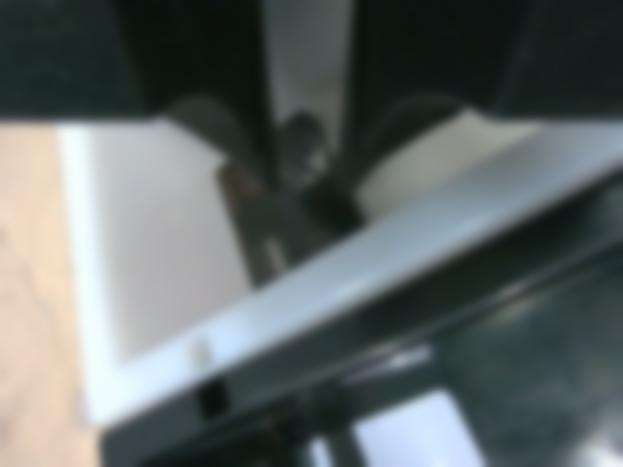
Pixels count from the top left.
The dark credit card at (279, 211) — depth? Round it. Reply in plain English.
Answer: Looks like 17 centimetres.
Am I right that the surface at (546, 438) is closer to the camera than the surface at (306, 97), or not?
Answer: yes
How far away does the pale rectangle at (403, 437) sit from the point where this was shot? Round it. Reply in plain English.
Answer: The camera is 12 centimetres from the pale rectangle at (403, 437).
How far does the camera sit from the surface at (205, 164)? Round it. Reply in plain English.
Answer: 18 centimetres, roughly.
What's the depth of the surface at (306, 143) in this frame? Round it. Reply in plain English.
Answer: 17 centimetres.
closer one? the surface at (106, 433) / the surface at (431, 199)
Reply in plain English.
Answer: The surface at (431, 199) is closer.
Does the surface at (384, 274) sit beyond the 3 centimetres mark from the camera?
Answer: yes
